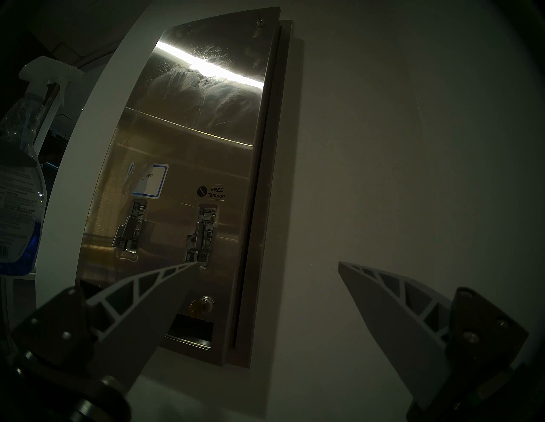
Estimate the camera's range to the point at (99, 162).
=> 43 centimetres, roughly.
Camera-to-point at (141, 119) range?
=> Somewhere near 36 centimetres.
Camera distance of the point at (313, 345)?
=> I'd say 27 centimetres.
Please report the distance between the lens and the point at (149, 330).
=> 7 centimetres, roughly.
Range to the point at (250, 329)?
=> 28 centimetres, roughly.
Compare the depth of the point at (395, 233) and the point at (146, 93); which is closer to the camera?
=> the point at (395, 233)
